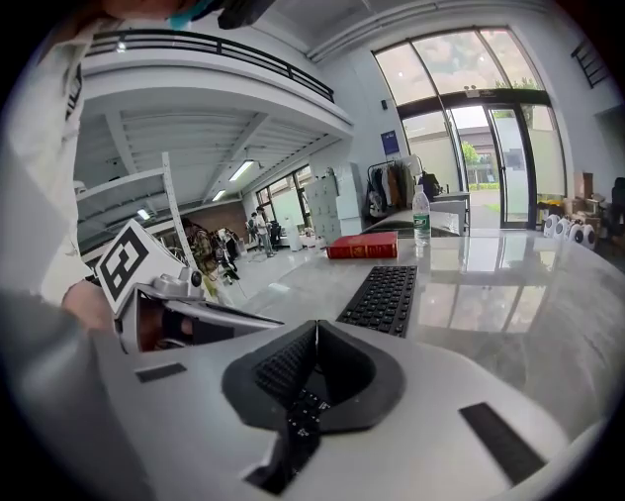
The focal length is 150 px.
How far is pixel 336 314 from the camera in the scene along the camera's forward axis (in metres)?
0.299

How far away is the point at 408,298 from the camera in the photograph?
0.253m

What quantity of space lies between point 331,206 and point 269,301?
3.174 metres

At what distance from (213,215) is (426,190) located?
6.476 meters

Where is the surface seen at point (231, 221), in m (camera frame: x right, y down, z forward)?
(-3.219, -1.156, 5.510)

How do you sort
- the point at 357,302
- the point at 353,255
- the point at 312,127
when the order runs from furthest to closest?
the point at 312,127
the point at 353,255
the point at 357,302

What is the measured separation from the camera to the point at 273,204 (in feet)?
18.055

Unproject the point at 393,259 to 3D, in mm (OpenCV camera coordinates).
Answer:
(273, 33, 469)

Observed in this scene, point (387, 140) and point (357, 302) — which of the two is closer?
point (357, 302)

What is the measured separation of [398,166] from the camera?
2231mm

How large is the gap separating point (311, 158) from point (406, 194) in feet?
8.726

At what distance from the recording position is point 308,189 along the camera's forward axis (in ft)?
11.668

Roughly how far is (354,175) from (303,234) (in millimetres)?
2693

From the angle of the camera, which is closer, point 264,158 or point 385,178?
point 385,178

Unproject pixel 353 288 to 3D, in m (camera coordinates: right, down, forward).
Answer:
(0.107, 0.100, 0.376)

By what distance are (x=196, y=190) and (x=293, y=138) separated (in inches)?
140.33

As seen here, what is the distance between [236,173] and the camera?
10.398 ft

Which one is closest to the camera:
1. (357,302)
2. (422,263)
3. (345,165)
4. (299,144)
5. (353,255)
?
(357,302)

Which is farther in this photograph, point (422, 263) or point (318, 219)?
point (318, 219)

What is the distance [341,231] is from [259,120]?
8.504 ft

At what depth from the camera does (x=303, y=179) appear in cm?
442.6

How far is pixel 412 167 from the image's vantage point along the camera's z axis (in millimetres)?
2081

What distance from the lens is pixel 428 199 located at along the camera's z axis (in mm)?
2066
